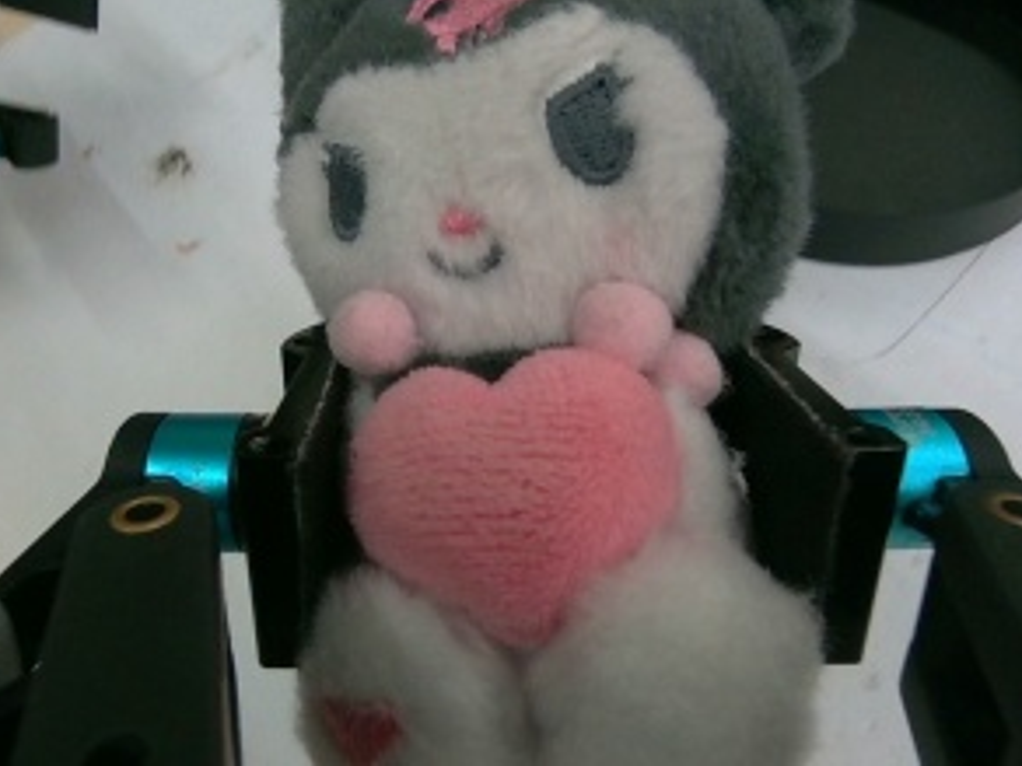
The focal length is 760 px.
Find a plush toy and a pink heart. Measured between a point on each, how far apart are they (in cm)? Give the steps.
Plush toy: pixel (540, 201), depth ≈ 7.7 cm
Pink heart: pixel (516, 473), depth ≈ 6.7 cm
Gap in the image plane ≈ 2.6 cm
Depth gap = 7.7 - 6.7 = 1.0 cm
Straight-line distance = √(gap in the image plane² + depth gap²) = √(2.6² + 1.0²) = 2.8 cm
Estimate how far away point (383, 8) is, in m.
0.08
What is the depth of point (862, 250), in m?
0.26
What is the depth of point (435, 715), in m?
0.07
